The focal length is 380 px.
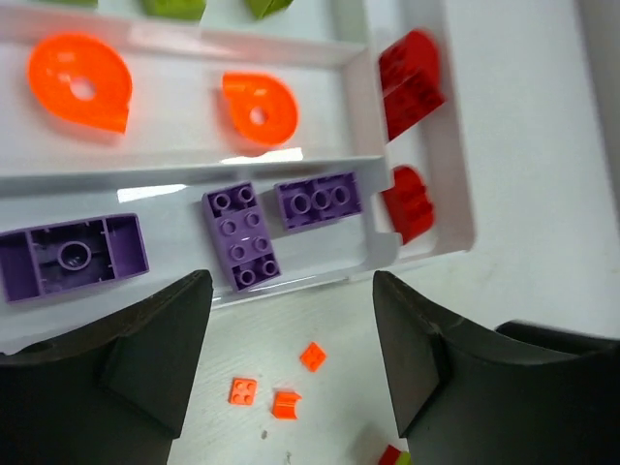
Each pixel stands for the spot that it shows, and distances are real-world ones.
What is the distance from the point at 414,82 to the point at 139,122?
0.188 meters

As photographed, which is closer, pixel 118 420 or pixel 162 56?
pixel 118 420

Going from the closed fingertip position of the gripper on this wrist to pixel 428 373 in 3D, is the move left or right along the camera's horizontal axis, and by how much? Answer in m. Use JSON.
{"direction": "right", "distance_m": 0.032}

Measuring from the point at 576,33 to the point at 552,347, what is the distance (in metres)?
0.506

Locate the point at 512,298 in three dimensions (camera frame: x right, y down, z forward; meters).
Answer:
(0.216, 0.065, 0.404)

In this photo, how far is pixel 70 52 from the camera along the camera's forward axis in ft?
0.634

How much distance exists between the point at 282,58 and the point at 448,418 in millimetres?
256

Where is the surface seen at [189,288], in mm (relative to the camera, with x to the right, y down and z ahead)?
(-39, 16, 121)

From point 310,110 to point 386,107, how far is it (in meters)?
0.058

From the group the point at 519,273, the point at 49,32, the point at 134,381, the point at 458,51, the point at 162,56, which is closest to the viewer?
the point at 134,381

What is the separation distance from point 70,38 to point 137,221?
99mm

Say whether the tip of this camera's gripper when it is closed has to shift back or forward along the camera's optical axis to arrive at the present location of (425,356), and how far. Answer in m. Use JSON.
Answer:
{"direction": "back", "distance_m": 0.063}

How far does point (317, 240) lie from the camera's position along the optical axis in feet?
0.923

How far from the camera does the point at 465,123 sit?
0.378 metres

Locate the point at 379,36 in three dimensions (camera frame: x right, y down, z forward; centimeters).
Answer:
(5.8, -17.3, 32.2)

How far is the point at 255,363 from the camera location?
258mm

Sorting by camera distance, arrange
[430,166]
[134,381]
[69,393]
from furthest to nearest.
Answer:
[430,166]
[134,381]
[69,393]

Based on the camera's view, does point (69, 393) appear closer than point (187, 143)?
Yes

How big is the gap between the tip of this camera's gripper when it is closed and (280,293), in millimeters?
112

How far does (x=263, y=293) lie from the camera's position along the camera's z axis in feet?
0.860

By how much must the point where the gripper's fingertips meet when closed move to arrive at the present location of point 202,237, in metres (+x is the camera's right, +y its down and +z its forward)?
(-0.064, -0.016, 0.091)

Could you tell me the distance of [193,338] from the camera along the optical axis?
0.406ft

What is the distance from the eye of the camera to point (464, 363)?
0.215 feet

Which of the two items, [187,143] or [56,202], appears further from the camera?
[187,143]

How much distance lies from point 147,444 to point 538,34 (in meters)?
0.563

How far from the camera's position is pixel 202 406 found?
239mm

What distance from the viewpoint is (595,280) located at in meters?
0.496
